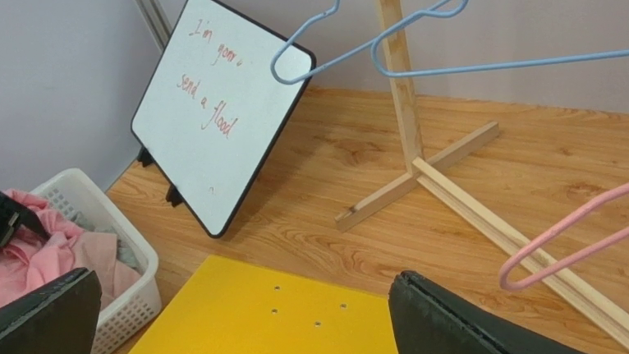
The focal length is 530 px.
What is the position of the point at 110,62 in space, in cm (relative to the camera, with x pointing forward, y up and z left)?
(101.6, 22.7, 40.2)

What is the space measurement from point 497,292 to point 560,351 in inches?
22.54

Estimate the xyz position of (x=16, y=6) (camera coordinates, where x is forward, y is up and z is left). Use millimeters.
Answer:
(839, 284, 494)

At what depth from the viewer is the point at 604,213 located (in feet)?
2.208

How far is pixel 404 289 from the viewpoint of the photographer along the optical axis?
13.7 cm

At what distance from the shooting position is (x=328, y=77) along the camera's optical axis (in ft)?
3.257

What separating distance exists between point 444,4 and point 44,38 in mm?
657

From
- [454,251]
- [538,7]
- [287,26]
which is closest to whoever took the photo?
[454,251]

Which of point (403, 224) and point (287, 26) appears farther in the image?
point (287, 26)

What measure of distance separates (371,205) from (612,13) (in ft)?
1.195

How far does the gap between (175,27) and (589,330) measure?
2.701 ft

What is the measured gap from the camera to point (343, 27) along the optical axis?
897mm

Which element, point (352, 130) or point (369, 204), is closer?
point (369, 204)

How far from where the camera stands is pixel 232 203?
0.757 m

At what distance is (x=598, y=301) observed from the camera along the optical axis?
54.8 centimetres

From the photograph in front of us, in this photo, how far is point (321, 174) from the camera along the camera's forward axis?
84.5cm

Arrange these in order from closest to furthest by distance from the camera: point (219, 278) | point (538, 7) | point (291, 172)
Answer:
point (219, 278)
point (538, 7)
point (291, 172)

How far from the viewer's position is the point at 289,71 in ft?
2.437

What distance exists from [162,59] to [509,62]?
1.992 feet

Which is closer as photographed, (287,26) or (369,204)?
(369,204)

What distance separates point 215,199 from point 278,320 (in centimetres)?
27.8

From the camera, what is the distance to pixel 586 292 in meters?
0.556

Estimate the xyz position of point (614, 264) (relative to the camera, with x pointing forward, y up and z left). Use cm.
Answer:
(62.2, -9.9, -32.7)
